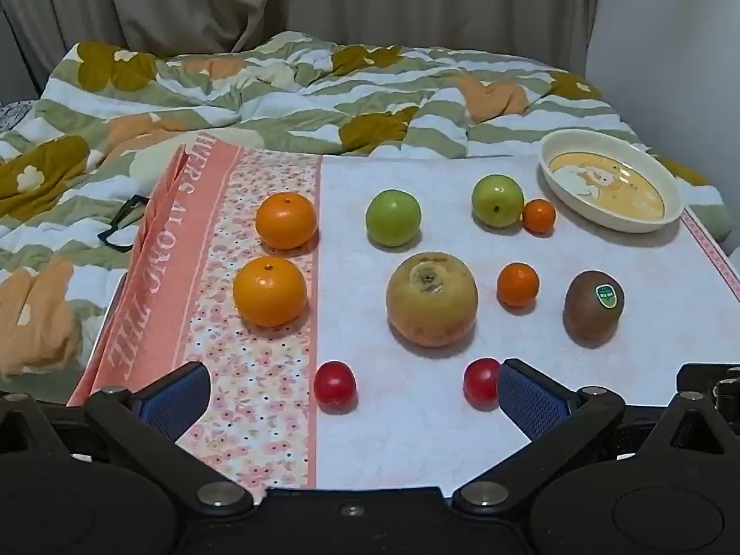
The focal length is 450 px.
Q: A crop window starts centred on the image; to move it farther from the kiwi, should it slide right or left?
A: Left
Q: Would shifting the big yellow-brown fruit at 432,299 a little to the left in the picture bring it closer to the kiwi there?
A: No
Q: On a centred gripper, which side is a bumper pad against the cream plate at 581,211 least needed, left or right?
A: Left
